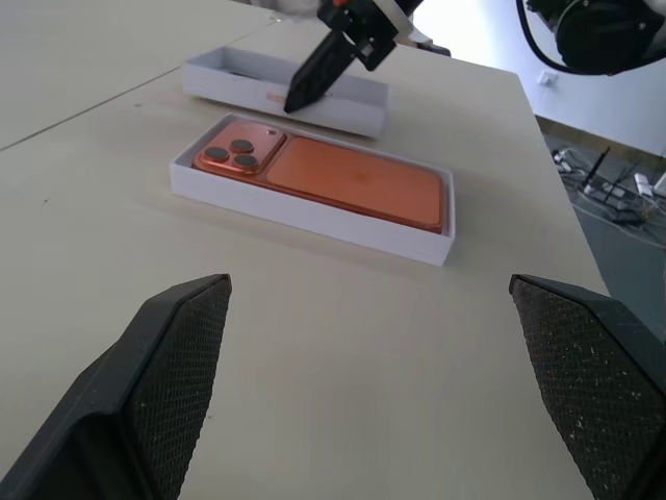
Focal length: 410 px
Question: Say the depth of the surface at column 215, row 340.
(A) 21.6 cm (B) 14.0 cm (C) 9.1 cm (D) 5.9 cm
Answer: (C) 9.1 cm

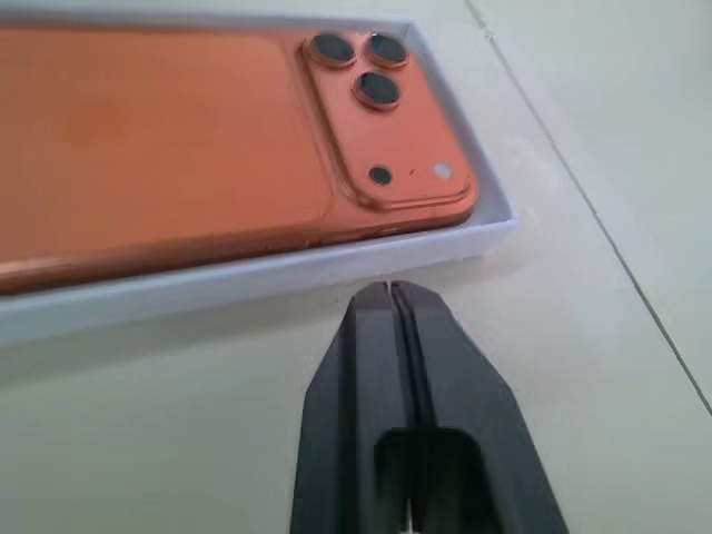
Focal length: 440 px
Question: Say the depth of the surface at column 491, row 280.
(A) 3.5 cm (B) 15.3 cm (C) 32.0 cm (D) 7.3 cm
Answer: (B) 15.3 cm

